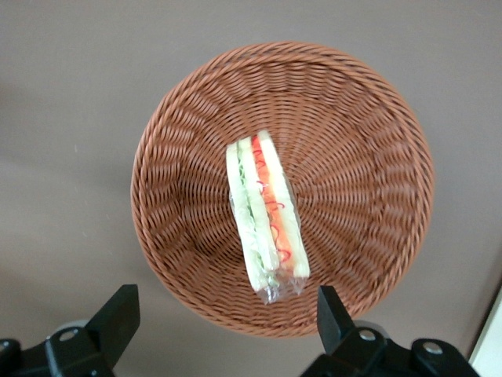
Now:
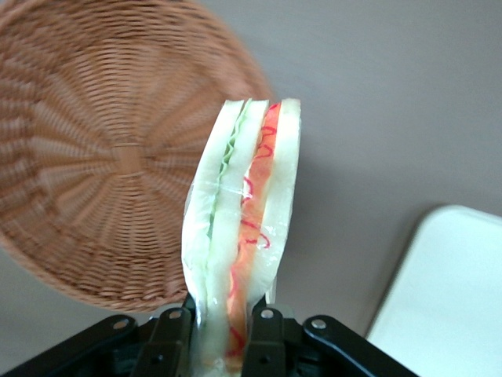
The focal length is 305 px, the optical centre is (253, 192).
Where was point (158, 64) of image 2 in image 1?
[305, 112]
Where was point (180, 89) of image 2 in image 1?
[323, 134]
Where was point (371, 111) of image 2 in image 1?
[480, 148]
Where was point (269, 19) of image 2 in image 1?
[397, 74]
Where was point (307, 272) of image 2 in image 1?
[421, 290]
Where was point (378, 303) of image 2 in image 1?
[484, 315]
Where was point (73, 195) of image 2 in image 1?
[215, 231]
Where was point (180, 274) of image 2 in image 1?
hidden
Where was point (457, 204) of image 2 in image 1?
out of view
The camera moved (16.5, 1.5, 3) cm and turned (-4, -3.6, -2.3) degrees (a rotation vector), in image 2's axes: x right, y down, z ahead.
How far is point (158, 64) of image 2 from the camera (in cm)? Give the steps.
Same point in image 1: (305, 112)
Lens distortion: small
Without the rotation = (305, 112) rotated by (4, 3.6, 2.3) degrees = (330, 90)
Parallax in x = 330 - 158 = 172 px
Pixels from centre = 330 - 253 = 77 px
Depth = (focal length × move right - pixels from centre × move ahead) / parallax = (305 × 16.5 - 77 × 3) / 172 = (5032.5 - 231) / 172 = 4801.5 / 172 = 27.9 cm
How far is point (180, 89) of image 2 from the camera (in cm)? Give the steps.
Same point in image 1: (323, 134)
Lens distortion: small
Without the rotation = (323, 134) rotated by (4, 3.6, 2.3) degrees = (348, 114)
Parallax in x = 348 - 180 = 168 px
Pixels from centre = 348 - 253 = 95 px
Depth = (focal length × move right - pixels from centre × move ahead) / parallax = (305 × 16.5 - 95 × 3) / 168 = (5032.5 - 285) / 168 = 4747.5 / 168 = 28.3 cm
